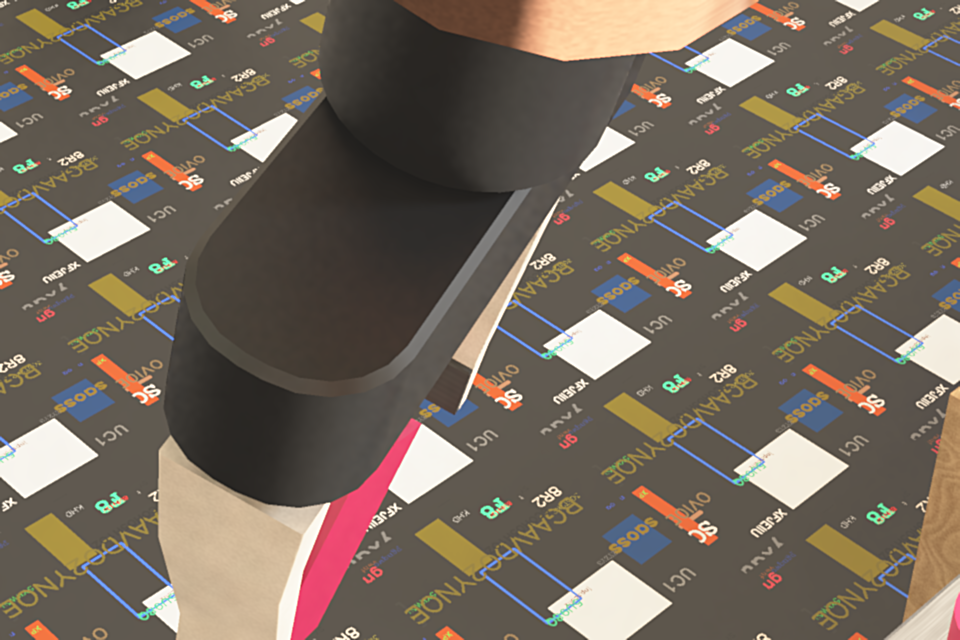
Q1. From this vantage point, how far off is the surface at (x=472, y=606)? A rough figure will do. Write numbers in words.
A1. Six feet.

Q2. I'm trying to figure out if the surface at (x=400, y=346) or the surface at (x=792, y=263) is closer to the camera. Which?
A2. The surface at (x=400, y=346).

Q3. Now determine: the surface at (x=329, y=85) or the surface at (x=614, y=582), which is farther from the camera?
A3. The surface at (x=614, y=582).

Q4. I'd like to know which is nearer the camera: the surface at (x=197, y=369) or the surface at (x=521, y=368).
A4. The surface at (x=197, y=369).

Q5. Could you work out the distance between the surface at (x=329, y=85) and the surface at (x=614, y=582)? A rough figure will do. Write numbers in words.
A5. Five feet.

